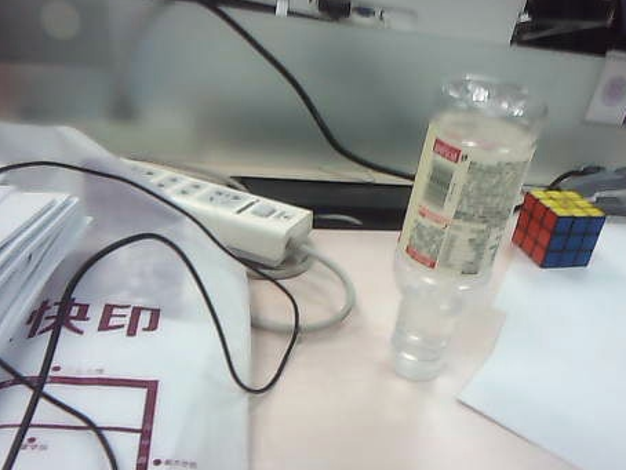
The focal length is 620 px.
Input: Which is farther away in this picture, pixel (133,320) or pixel (524,124)?
Output: pixel (133,320)
Input: Please give distance of pixel (524,124) from pixel (397,274).
Output: roughly 12 centimeters
Input: Can you estimate how far pixel (127,416) is from pixel (133,320)?
Output: roughly 8 centimeters
Input: From the camera, how far is pixel (414,410)?
Output: roughly 40 centimeters
Input: Range to pixel (407,416)?
Output: roughly 39 centimeters
Input: How far is pixel (127,142) located from pixel (407,416)?
Output: roughly 44 centimeters
